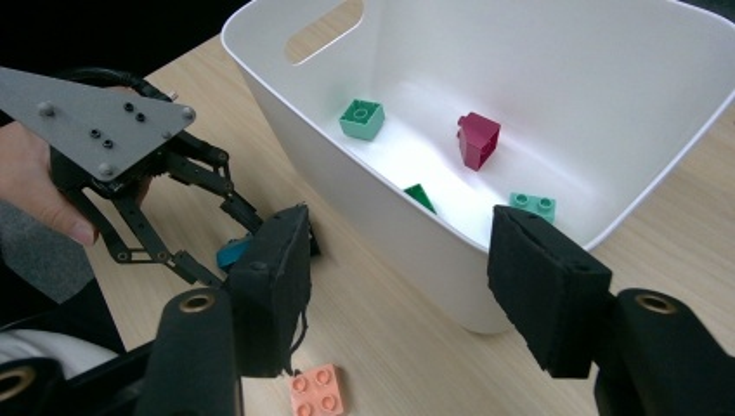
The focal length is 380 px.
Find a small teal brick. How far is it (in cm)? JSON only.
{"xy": [363, 117], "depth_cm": 35.7}
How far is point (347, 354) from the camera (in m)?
0.271
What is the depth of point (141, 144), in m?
0.196
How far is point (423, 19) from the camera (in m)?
0.332
